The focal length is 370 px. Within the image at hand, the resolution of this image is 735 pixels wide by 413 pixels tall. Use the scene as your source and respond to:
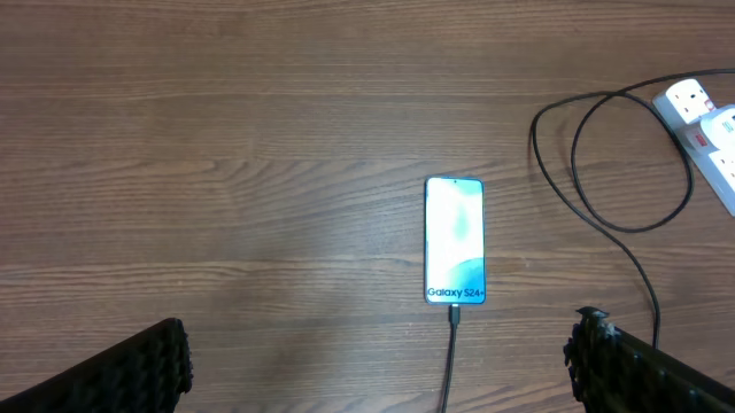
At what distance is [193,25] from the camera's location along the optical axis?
481 mm

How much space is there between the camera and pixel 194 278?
1.400ft

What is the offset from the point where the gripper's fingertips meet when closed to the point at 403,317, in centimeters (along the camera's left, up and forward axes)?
(-4.3, -9.8, 35.3)

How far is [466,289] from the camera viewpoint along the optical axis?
1.492ft

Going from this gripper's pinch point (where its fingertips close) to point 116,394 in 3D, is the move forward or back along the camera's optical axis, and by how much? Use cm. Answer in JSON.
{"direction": "back", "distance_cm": 3.0}

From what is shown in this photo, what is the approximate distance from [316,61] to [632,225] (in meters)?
0.482

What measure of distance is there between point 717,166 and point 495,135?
312 millimetres

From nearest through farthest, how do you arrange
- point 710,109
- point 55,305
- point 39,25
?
point 55,305
point 39,25
point 710,109

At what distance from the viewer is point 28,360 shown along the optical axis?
393 mm

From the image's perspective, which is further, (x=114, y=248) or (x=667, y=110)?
(x=667, y=110)

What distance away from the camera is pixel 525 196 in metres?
0.494

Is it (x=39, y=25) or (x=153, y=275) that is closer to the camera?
(x=153, y=275)

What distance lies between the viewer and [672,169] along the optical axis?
20.87 inches

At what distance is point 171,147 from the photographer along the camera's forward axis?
1.476 feet

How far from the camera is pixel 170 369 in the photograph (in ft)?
0.273

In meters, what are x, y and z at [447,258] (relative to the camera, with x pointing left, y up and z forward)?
(-0.096, -0.063, 0.459)

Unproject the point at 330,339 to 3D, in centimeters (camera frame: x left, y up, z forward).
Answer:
(4.5, -15.3, 43.4)

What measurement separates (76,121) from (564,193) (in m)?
0.623

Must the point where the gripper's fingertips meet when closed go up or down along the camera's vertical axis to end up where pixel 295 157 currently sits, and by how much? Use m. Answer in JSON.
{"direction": "up", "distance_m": 0.096}

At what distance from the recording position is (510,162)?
501mm

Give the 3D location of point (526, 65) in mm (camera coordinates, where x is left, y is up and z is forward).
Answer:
(-225, 202, 530)

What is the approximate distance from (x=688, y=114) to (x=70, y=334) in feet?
2.697

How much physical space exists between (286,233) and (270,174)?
0.075 metres

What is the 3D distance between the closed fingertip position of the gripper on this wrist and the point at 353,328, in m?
0.361

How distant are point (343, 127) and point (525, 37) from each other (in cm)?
30.3

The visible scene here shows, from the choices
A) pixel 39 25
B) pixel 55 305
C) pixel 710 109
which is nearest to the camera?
pixel 55 305

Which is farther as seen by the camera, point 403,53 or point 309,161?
point 403,53
